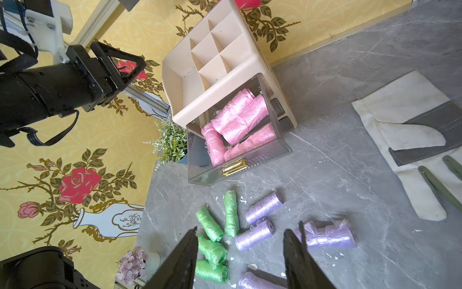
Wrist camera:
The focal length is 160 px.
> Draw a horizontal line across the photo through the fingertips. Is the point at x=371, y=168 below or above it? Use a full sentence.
The point at x=371, y=168 appears above the fingertips in the photo.
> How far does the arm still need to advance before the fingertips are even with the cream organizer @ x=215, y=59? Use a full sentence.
Ignoring sideways offset, the cream organizer is ahead of the fingertips along the tool axis by 26.5 cm.
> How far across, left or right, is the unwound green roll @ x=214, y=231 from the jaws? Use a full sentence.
The lateral move that lines the hand up with the unwound green roll @ x=214, y=231 is 6.3 cm to the left.
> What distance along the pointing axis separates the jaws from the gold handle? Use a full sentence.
In the pointing direction, the distance still to close between the jaws and the gold handle is 16.0 cm.
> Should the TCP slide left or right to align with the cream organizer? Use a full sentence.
For alignment with the cream organizer, the direction of travel is left.
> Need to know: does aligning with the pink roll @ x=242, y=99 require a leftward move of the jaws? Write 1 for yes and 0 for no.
0
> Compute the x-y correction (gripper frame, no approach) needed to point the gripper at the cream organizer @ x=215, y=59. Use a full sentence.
To line the gripper up with the cream organizer @ x=215, y=59 in its own frame, it should move 4.0 cm to the left and 8.6 cm up.
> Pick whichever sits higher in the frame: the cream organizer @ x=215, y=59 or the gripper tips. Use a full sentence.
In the frame, the cream organizer @ x=215, y=59 appears higher than the gripper tips.
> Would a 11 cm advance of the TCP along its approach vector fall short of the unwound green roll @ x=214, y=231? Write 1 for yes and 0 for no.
1
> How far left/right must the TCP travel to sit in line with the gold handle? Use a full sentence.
Relative to the jaws, the side-to-side position of the gold handle is 0.2 cm to the right.
